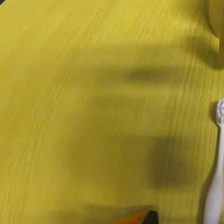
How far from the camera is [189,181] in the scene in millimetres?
147

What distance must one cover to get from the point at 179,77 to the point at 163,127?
5.3cm

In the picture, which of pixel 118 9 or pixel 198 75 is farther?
pixel 118 9

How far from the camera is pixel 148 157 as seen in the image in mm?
166

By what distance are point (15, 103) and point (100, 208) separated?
15.0cm

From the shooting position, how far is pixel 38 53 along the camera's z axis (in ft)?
0.896

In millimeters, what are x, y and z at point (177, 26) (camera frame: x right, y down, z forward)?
(61, -101, 227)

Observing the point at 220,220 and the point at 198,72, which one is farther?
the point at 198,72

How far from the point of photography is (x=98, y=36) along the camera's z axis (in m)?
0.254

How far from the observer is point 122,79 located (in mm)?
210

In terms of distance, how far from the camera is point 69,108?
8.36 inches

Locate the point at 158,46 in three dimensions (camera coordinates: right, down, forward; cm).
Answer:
(4.1, -7.2, 21.9)

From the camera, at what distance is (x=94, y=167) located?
17.6cm

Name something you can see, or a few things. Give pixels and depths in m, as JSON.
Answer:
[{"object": "white toothbrush", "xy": [212, 198], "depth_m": 0.131}, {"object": "yellow wooden desktop", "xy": [50, 101], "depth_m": 0.225}]

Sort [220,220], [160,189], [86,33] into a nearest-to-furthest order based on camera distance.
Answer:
[220,220] → [160,189] → [86,33]

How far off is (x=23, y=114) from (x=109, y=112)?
0.309ft

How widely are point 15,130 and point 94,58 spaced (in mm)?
110

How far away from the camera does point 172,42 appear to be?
0.216m
